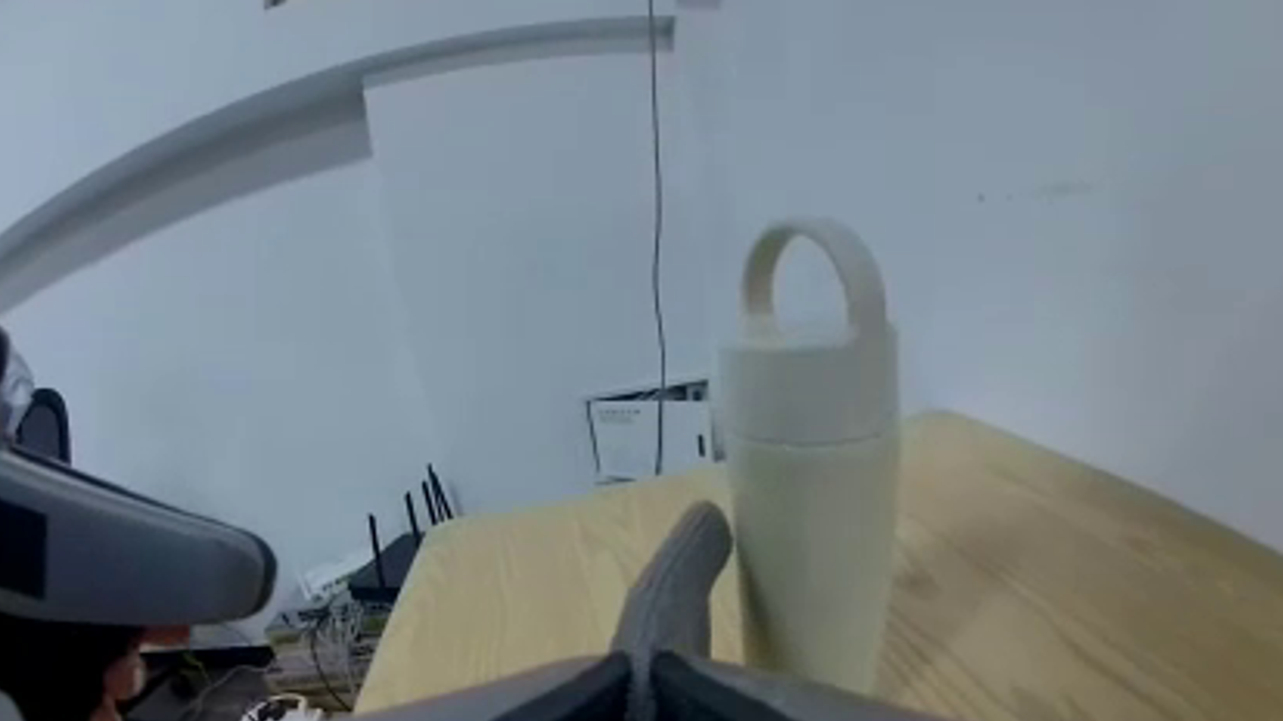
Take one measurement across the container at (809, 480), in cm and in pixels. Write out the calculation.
True size ≈ 5.6 cm
Opposite edges: (722, 453), (899, 453)
Apparent size = 899 - 722 = 177 px
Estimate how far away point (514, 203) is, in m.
0.906
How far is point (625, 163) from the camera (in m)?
0.919
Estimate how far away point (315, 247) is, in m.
0.929
